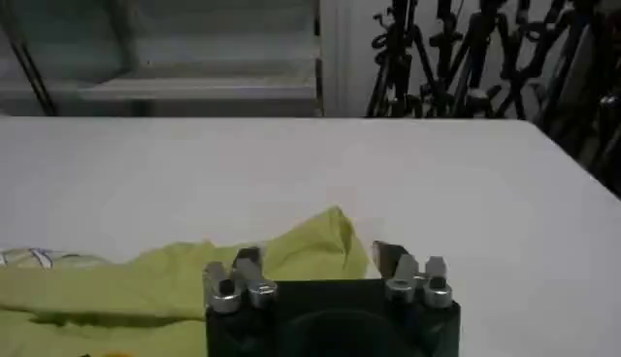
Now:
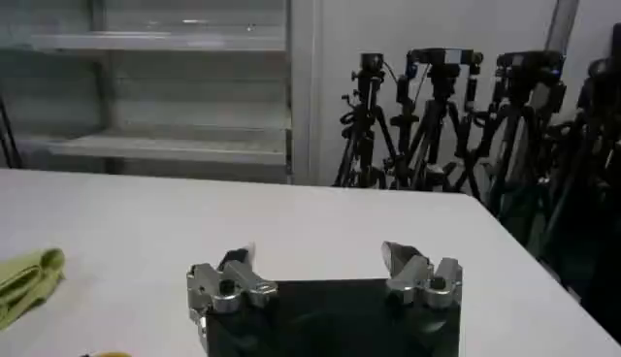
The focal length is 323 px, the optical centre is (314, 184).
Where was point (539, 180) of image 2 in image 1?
[602, 100]
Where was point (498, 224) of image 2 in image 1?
[559, 153]
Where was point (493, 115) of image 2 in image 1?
[551, 26]
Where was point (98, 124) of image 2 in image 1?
[121, 67]
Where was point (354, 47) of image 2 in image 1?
out of view
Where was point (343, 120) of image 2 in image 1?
[374, 44]
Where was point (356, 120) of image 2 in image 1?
[390, 43]
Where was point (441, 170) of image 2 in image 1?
[485, 94]
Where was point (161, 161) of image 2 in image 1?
[188, 101]
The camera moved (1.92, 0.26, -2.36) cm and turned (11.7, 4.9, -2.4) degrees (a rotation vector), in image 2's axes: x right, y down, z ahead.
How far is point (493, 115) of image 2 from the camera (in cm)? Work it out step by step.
Same point in image 1: (551, 26)
Lens distortion: small
Corrected for the turn = (551, 26) rotated by (-11.7, -4.9, 2.4) degrees = (501, 115)
Shift in x = 501 − 493 = 8 px, too small to triangulate
Estimated depth ≈ 125.4 cm
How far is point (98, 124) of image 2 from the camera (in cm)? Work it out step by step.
Same point in image 1: (121, 67)
Lens distortion: small
Corrected for the turn = (121, 67) rotated by (-11.7, -4.9, 2.4) degrees = (97, 125)
Shift in x = 97 − 98 = -1 px, too small to triangulate
Estimated depth ≈ 142.8 cm
